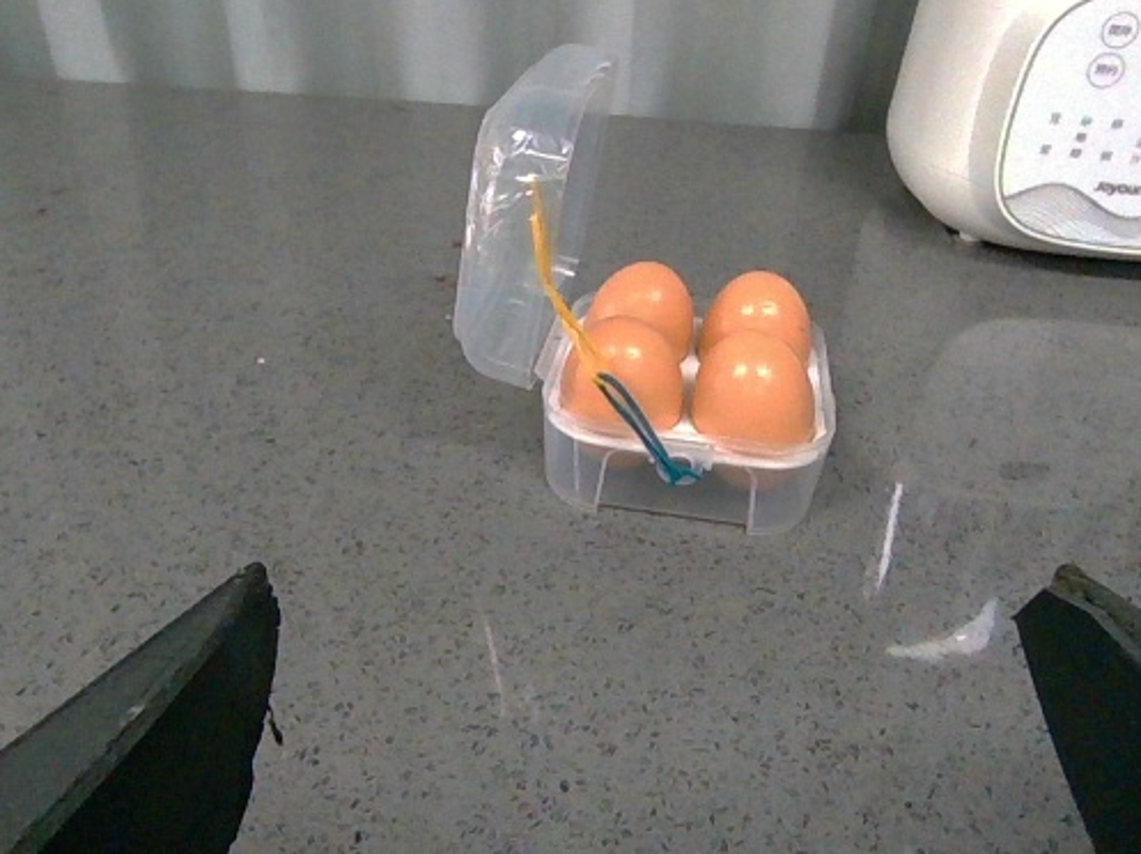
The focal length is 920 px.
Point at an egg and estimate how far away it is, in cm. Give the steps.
Position in the image: (643, 290)
Opposite edges: (605, 283), (692, 319)
Size in pixels = √((692 - 605)² + (319 - 283)²) = 94 px
Physical size ≈ 3.5 cm
Distance = focal length × physical size / size in pixels = 920 × 3.5 / 94 = 34.3 cm
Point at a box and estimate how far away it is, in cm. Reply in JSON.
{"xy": [540, 134], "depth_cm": 25.9}
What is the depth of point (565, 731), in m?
0.24
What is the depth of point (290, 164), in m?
0.61
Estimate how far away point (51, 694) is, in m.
0.24
